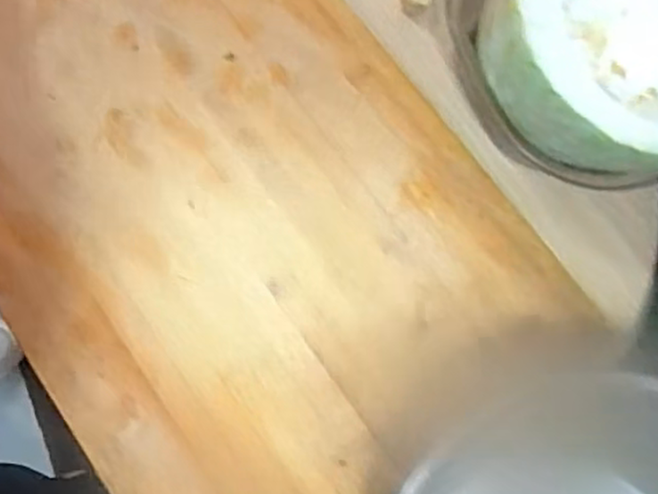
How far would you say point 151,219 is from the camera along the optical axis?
1.627ft

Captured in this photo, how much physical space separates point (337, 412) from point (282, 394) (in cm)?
4.1

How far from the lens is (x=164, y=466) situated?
467mm

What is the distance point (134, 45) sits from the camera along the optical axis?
52.0 cm

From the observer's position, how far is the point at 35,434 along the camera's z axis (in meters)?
1.118

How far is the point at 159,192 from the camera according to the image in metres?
0.501

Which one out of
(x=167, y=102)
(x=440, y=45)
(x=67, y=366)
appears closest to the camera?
(x=67, y=366)

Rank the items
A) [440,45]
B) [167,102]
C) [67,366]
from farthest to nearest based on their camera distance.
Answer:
[440,45] → [167,102] → [67,366]

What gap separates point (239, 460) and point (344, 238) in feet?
0.575

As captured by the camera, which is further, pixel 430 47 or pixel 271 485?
pixel 430 47

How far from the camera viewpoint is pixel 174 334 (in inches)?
19.13

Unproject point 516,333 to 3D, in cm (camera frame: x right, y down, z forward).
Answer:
(13.3, 6.2, 54.0)

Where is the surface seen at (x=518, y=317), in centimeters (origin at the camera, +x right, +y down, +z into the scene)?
(13.5, 5.1, 54.3)

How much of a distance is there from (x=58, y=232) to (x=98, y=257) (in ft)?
0.117

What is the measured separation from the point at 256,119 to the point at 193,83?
0.192 ft

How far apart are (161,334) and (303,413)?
11.4 centimetres

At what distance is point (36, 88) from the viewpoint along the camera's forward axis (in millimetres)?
495

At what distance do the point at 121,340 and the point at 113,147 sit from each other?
146 mm

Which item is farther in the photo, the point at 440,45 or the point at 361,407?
the point at 440,45

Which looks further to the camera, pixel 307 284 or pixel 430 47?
pixel 430 47

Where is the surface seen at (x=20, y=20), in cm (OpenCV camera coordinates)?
(-24.7, -18.1, 50.4)

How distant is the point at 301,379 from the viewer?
49.7 centimetres

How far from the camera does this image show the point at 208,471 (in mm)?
473
